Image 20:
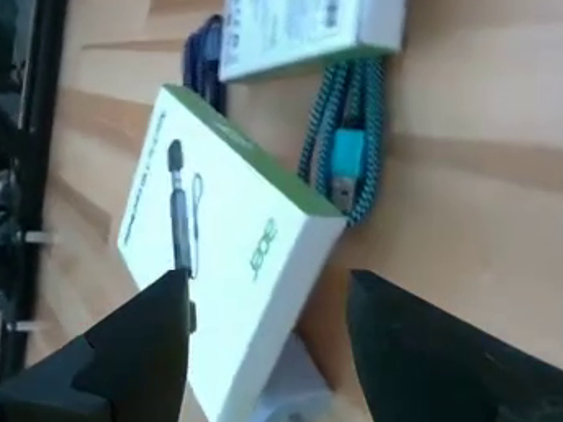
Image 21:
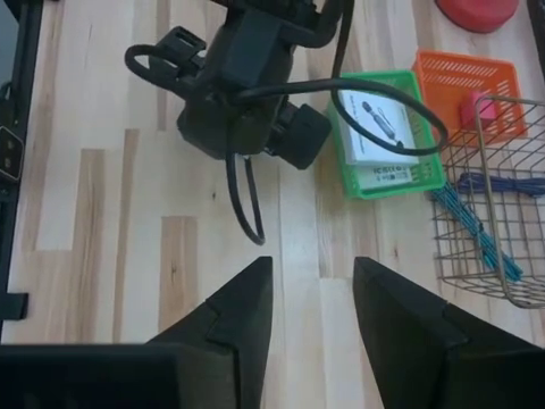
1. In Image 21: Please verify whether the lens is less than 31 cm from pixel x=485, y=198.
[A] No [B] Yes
A
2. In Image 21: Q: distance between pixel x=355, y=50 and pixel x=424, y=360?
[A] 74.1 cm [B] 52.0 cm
B
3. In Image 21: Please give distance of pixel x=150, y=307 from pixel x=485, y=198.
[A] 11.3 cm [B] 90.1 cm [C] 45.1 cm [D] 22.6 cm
C
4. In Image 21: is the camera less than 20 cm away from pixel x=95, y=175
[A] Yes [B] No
B
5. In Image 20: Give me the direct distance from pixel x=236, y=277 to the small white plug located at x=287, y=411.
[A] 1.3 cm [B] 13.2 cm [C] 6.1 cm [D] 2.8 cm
C
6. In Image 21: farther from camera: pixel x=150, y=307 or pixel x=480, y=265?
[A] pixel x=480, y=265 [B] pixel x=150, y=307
A
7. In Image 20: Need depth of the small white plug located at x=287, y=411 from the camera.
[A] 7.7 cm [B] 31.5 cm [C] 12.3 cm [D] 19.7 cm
D
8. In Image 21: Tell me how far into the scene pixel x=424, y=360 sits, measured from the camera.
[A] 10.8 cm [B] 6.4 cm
B
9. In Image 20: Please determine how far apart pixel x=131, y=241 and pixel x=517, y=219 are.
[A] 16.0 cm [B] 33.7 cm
A
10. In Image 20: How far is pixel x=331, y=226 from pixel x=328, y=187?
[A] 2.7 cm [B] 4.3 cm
B
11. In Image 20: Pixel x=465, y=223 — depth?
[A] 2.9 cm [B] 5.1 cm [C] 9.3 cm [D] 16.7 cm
D
